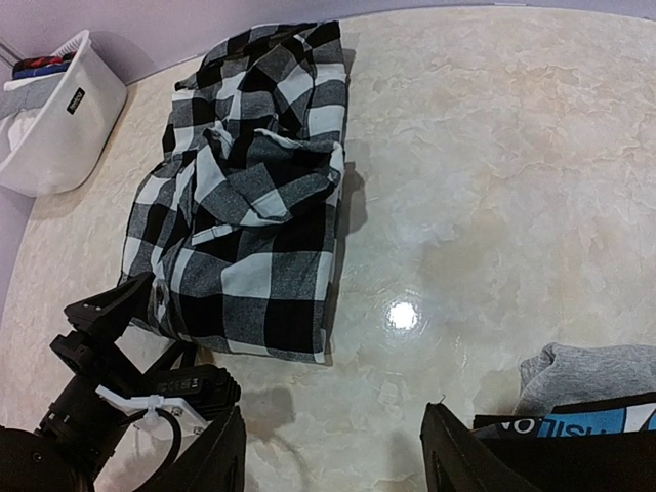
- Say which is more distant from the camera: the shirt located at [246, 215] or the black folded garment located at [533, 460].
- the shirt
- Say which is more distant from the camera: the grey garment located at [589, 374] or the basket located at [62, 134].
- the basket
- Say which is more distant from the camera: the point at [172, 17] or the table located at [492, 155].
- the point at [172, 17]
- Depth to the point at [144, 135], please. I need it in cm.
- 45.9 centimeters
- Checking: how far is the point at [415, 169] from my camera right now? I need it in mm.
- 291 millimeters
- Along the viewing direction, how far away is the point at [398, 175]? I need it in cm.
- 29.4 centimeters
